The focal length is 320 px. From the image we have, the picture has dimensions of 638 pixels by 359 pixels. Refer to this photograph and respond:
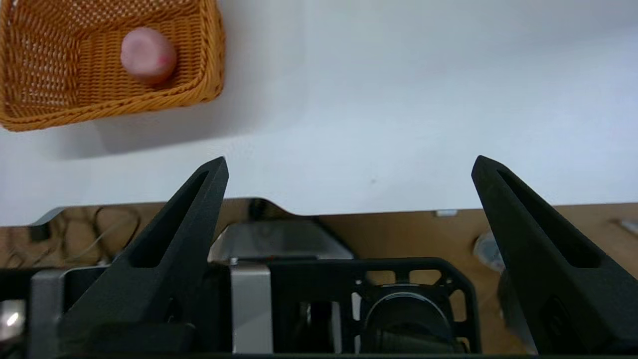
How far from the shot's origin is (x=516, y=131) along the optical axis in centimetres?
36.2

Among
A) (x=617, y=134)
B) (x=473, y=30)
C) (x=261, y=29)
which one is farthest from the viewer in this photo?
(x=261, y=29)

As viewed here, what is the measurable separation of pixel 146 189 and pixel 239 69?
0.211 m

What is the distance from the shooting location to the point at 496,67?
37.7cm

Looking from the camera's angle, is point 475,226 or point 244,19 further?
point 475,226

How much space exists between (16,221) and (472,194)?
25.22 inches

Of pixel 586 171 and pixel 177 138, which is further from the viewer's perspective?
pixel 177 138

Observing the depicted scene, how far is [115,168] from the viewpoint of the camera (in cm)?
46.2

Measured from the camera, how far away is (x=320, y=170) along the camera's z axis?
40.1 centimetres

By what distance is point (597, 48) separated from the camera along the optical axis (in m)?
0.358

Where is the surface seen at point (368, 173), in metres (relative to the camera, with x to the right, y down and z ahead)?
(0.058, -0.009, 0.388)

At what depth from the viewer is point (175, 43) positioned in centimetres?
46.9

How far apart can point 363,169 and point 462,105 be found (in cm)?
13.9

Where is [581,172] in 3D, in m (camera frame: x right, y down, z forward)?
(0.281, -0.009, 0.342)

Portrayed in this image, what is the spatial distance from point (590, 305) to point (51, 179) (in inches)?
24.48

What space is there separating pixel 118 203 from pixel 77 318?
0.453 m

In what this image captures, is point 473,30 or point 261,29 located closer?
point 473,30

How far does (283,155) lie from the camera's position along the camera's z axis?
413 millimetres

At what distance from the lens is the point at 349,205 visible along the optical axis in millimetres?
387

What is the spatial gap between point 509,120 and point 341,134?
19.3cm

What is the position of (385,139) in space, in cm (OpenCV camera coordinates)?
(8.0, -5.1, 39.0)

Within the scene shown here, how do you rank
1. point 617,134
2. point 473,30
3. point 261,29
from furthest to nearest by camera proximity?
point 261,29, point 473,30, point 617,134

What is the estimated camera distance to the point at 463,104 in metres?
0.378
